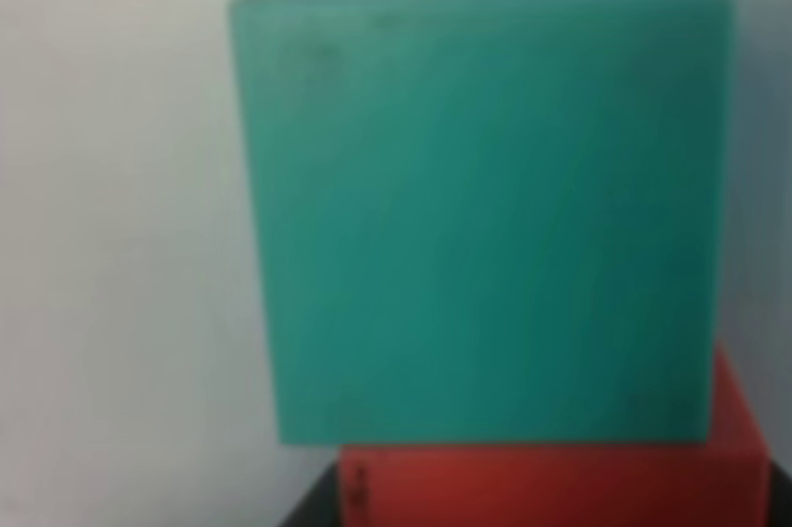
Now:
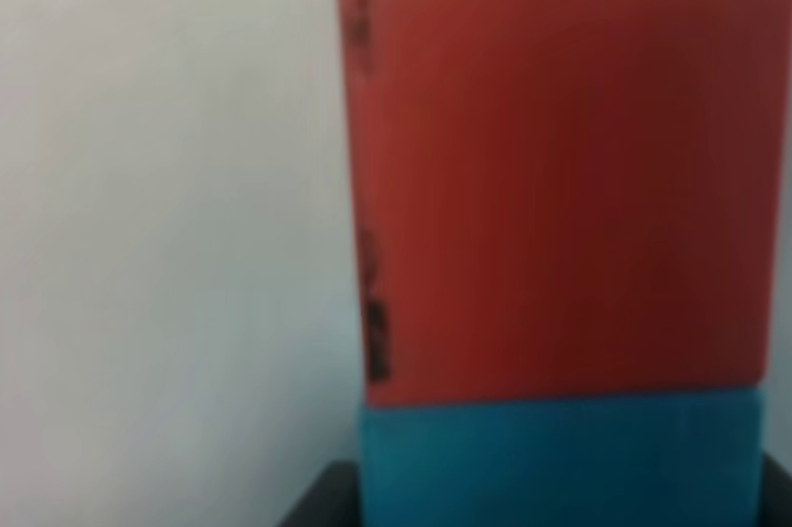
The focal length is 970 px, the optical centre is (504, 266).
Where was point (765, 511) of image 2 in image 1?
on the gripper
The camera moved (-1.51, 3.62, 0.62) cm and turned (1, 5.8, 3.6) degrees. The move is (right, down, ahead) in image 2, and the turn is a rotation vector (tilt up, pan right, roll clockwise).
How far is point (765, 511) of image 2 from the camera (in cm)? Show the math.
In image 1: it moves with the camera, so can't triangulate
Estimated depth ≈ 10.1 cm
